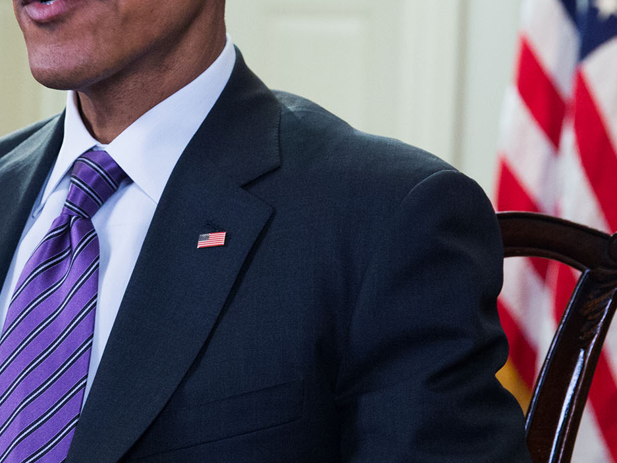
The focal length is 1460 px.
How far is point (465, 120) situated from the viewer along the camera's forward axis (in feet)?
14.5

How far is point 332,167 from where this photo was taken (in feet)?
4.38

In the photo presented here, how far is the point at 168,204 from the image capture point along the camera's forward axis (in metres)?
1.33

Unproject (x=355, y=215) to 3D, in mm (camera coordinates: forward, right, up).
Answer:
(1285, 39, 14)

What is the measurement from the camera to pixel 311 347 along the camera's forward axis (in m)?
1.24

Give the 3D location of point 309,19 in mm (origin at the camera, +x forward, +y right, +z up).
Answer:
(4769, 2, 689)

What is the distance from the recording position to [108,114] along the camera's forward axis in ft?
4.78

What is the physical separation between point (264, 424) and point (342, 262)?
157 millimetres

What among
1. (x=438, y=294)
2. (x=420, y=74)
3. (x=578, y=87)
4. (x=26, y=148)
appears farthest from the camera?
(x=420, y=74)

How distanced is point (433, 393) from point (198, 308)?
0.70 feet

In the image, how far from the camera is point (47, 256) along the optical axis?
53.1 inches

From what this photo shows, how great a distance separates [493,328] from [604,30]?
6.29 ft

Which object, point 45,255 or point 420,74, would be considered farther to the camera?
point 420,74

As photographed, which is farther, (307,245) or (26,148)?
(26,148)

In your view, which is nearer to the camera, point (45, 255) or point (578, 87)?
point (45, 255)

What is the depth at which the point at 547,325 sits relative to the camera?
2901mm

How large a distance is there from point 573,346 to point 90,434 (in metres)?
0.53

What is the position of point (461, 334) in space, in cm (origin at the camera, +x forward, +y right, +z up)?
(121, 12, -8)

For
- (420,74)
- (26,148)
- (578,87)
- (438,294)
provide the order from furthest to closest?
(420,74), (578,87), (26,148), (438,294)

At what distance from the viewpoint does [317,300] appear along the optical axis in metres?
1.25

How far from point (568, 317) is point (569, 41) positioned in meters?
1.77

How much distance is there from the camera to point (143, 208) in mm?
1380

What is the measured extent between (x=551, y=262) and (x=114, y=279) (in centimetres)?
174
